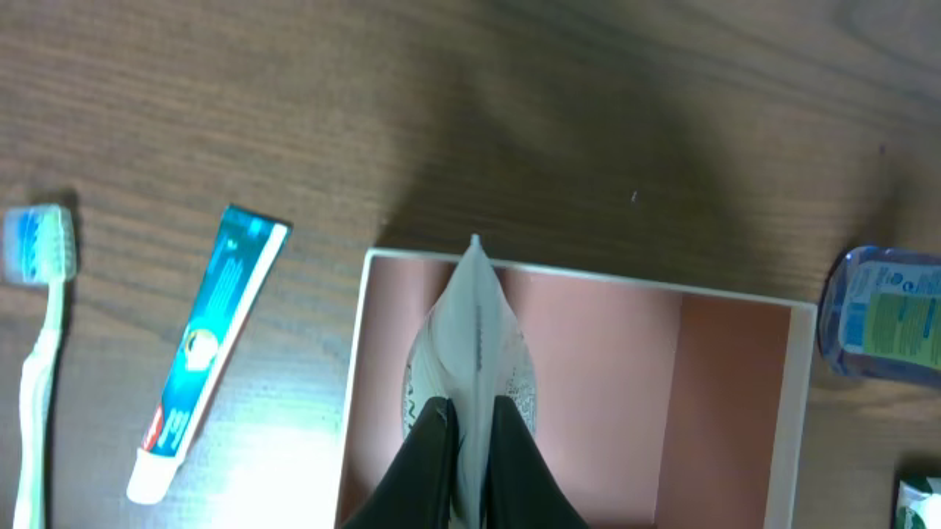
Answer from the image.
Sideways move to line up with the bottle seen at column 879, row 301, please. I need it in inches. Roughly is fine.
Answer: For the bottle seen at column 879, row 301: 9 in to the right.
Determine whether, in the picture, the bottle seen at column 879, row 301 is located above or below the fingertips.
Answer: The bottle seen at column 879, row 301 appears above the fingertips in the picture.
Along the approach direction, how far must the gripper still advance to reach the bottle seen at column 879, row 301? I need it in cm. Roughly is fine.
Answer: Approx. 17 cm.
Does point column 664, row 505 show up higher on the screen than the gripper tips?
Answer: No.
